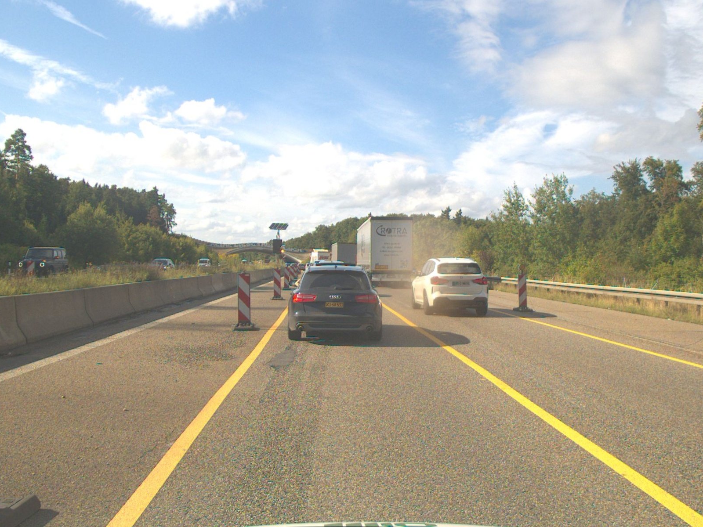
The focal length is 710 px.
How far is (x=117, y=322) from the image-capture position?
17580mm

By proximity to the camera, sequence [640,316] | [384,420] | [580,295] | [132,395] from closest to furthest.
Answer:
[384,420], [132,395], [640,316], [580,295]

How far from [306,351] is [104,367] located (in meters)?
3.52

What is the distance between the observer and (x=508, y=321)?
19.0 meters

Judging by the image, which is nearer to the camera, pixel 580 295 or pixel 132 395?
pixel 132 395

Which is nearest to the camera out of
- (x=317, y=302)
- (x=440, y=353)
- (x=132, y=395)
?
(x=132, y=395)

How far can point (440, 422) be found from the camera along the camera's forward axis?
6.95m

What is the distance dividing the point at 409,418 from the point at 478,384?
235 centimetres

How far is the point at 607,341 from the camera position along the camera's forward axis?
14226 mm

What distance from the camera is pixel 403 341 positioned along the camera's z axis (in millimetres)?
13829

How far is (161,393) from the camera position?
8.23m

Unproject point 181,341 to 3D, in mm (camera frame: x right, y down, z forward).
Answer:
(-3227, 1415, 13444)

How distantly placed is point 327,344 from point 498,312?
10563 millimetres

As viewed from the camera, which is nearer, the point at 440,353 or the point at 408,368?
the point at 408,368

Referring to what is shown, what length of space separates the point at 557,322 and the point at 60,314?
12.1 m

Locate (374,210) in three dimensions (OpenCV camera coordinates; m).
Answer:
(1.36, -3.02, 42.18)

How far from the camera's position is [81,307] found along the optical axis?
620 inches

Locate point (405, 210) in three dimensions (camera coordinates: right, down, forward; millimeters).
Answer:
(3225, -3016, 42156)

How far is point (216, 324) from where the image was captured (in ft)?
55.8

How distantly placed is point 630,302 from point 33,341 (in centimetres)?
1861

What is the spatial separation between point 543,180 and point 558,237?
6.51 m

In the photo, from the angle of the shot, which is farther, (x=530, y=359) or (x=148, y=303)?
(x=148, y=303)

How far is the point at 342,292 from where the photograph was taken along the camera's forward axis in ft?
42.9
